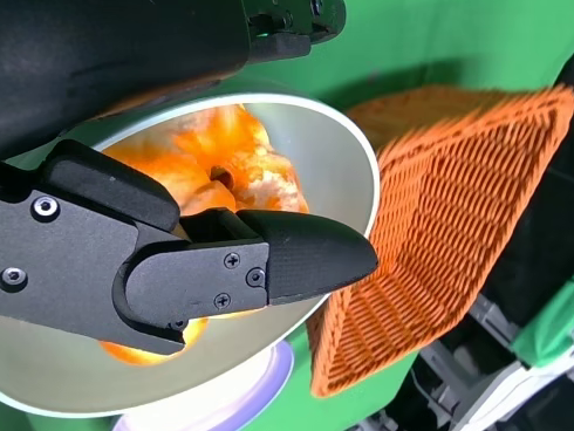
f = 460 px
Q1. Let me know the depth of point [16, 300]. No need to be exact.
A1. 0.1 m

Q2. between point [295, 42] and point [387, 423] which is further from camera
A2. point [387, 423]

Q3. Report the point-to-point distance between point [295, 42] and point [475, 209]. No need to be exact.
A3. 0.3 m

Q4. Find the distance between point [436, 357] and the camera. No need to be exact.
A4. 1.4 m

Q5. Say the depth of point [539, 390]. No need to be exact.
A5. 1.9 m

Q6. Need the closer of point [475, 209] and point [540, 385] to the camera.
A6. point [475, 209]

